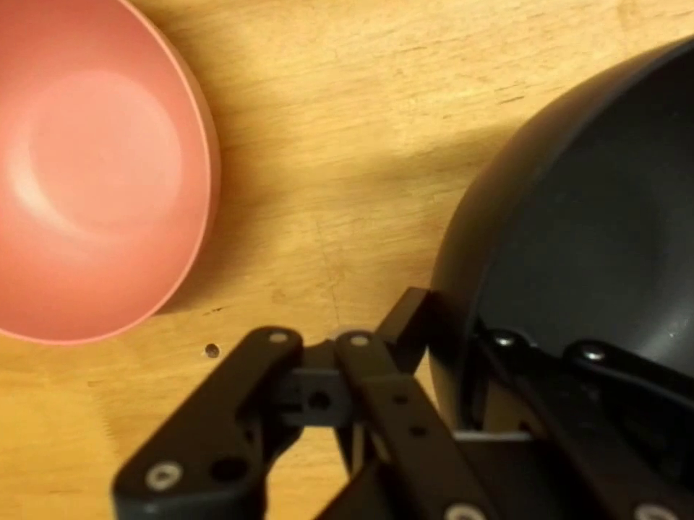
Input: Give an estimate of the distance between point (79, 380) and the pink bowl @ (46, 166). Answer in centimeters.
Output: Roughly 13.8 cm.
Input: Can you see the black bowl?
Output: Yes.
